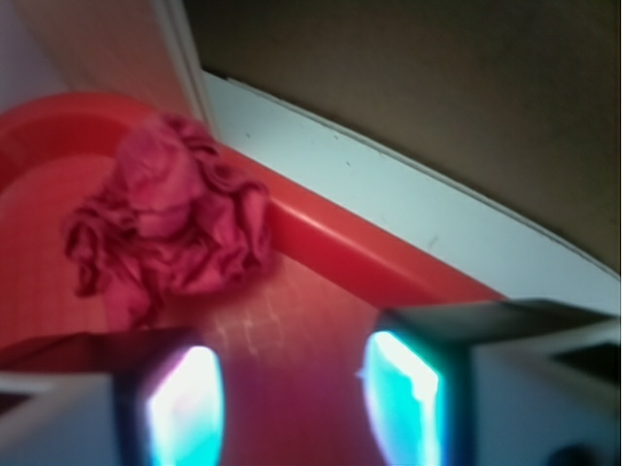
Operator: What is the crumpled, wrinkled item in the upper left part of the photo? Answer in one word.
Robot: Cloth
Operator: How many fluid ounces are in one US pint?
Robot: 16 fluid ounces
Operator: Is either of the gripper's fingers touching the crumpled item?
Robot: No, neither is.
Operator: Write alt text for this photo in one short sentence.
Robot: A robot gripper reaches toward a crumpled red cloth in a red tray.
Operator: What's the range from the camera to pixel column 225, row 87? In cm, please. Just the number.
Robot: 14.1
